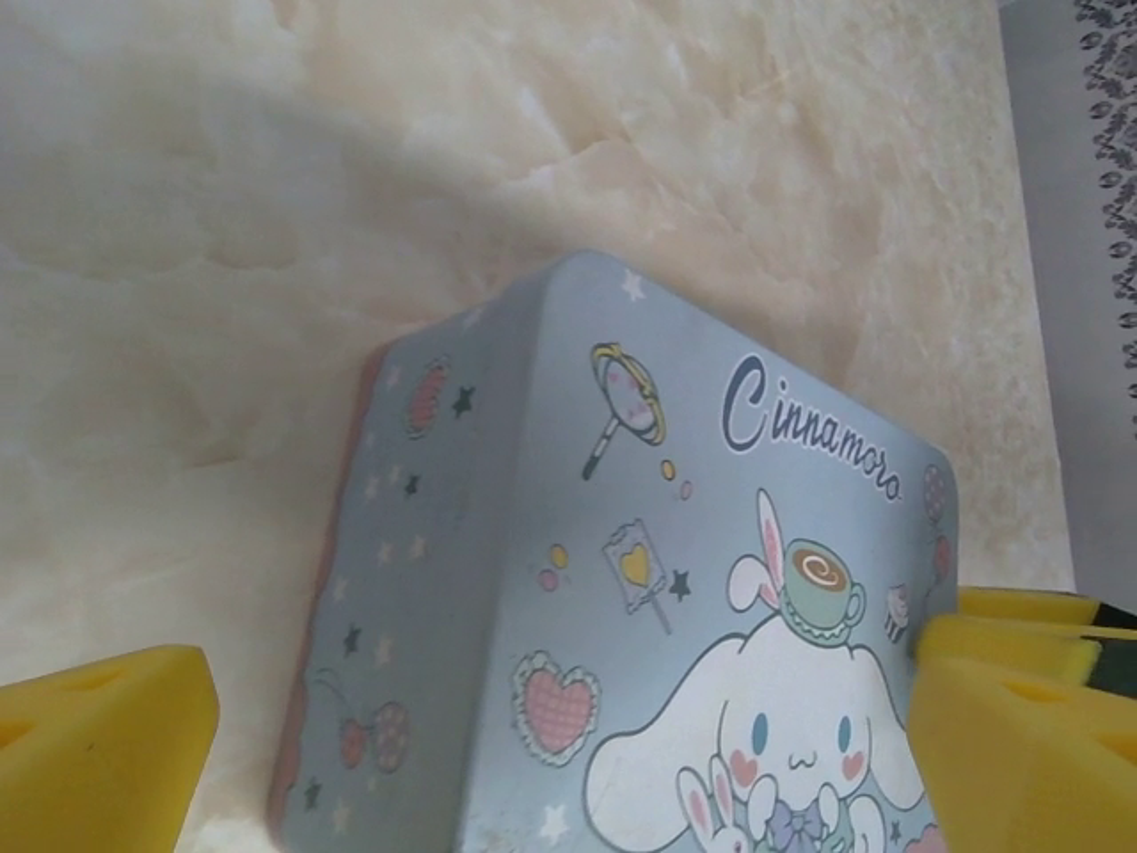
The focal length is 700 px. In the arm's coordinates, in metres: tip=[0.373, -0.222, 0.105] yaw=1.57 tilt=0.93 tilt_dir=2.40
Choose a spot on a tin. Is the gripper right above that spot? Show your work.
Tin: at (675, 587)
Going straight down, the gripper lands at: (492, 673)
Error right in the image ~ 0.039 m
Error up in the image ~ 0.012 m
Image right, in the arm's axes = (cos(yaw), sin(yaw)) = (cos(1.57), sin(1.57)) = (0.001, 1.000)
Image up, in the arm's axes = (-sin(yaw), cos(yaw)) = (-1.000, 0.001)
Move = error right * image right + error up * image up = 0.039 * (0.001, 1.000) + 0.012 * (-1.000, 0.001) = (-0.012, 0.039) m
Target = tip + move = (0.373, -0.222) + (-0.012, 0.039) = (0.361, -0.183) m
Distance to move = sqrt((-0.012)**2 + 0.039**2) = 0.041 m
Lined up (within 0.02 m)? 0.041 >= 0.02, so no
